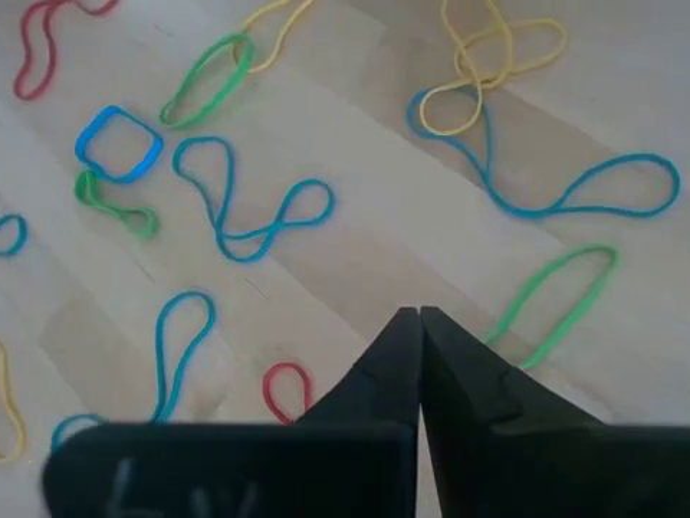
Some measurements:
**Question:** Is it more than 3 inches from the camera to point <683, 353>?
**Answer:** yes

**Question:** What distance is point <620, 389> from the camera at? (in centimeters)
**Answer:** around 18.8 centimeters

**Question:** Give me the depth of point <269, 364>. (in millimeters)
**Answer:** around 247 millimeters

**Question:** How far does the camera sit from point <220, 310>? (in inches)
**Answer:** around 10.4 inches

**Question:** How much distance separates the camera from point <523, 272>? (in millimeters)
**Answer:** around 209 millimeters

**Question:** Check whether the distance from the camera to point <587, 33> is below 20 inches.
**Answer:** yes

